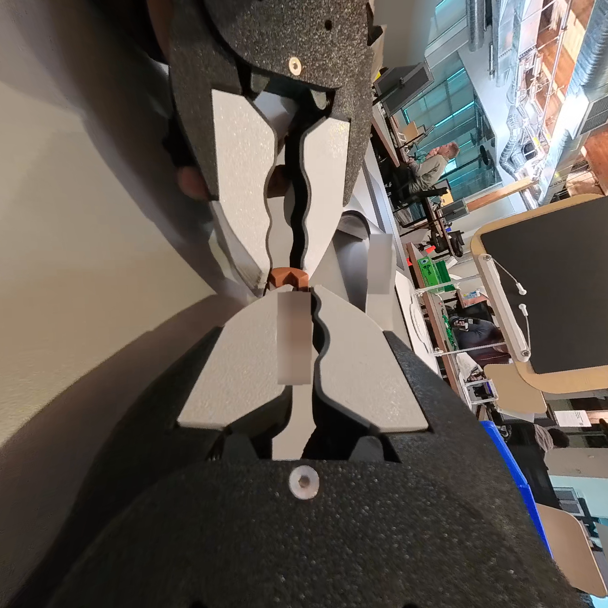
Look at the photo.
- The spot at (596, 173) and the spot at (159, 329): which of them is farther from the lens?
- The spot at (596, 173).
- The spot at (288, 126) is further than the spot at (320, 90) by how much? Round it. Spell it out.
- Two centimetres.
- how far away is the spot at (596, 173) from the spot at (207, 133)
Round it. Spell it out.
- Six hundred forty-six centimetres.
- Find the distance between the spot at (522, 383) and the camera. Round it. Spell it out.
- One hundred forty-eight centimetres.
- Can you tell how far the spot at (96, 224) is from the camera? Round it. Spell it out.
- Eleven centimetres.
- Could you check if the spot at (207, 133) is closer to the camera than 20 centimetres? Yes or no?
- Yes.
